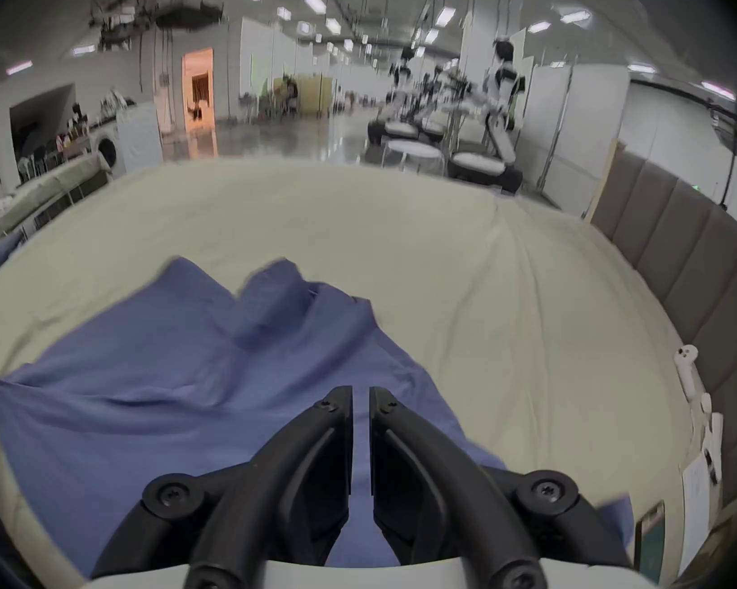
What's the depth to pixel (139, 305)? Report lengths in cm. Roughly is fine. around 24 cm
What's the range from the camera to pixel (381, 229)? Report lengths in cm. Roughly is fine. around 44 cm
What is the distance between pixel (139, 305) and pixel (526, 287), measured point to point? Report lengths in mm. around 563 mm
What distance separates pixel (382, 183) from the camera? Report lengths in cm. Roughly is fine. around 65 cm
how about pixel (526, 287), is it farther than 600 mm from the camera no
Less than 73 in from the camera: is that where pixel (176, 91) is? no
